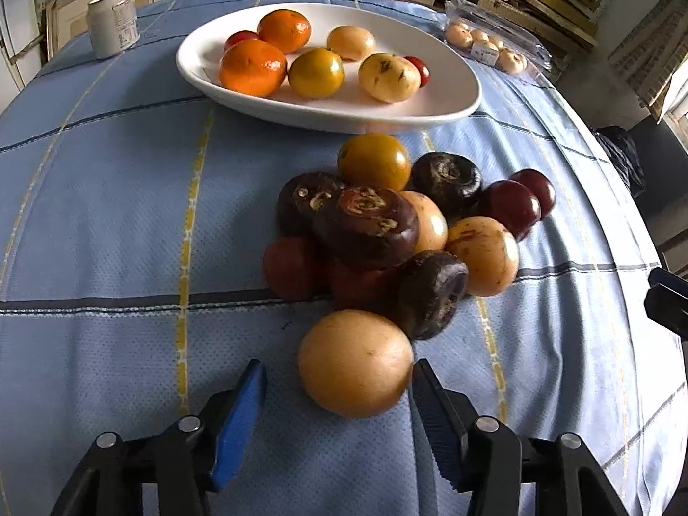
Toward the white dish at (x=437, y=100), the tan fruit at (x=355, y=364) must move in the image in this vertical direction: up.
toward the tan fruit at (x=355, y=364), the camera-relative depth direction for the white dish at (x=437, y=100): closer
